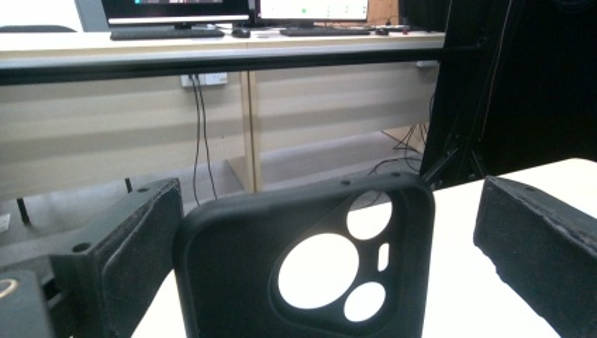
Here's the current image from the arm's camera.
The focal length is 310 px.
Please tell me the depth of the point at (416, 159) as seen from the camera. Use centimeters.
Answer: The depth is 197.2 centimeters.
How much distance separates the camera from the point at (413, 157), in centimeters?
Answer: Approximately 200.9 centimeters.
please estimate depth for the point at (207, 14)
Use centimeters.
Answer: I'd say 139.1 centimeters.
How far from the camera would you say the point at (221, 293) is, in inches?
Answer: Estimated at 3.2 inches.
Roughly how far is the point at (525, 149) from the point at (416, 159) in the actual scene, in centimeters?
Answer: Straight line: 67.4 centimeters.
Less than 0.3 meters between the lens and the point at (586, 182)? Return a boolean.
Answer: false
